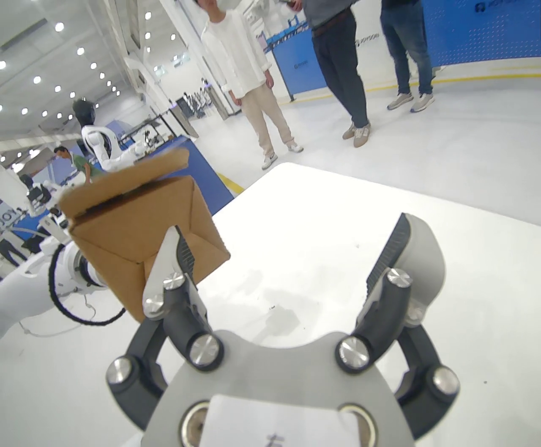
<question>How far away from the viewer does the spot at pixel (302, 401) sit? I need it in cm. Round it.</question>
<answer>roughly 5 centimetres</answer>
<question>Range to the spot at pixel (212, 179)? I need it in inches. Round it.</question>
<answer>roughly 64 inches</answer>
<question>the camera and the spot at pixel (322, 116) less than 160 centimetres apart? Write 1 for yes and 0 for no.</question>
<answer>0</answer>
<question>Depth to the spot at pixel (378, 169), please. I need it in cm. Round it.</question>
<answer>roughly 162 centimetres</answer>
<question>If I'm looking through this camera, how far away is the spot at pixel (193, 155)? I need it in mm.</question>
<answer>roughly 1470 millimetres</answer>
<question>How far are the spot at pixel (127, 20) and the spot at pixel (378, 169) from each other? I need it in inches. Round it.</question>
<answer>roughly 273 inches</answer>
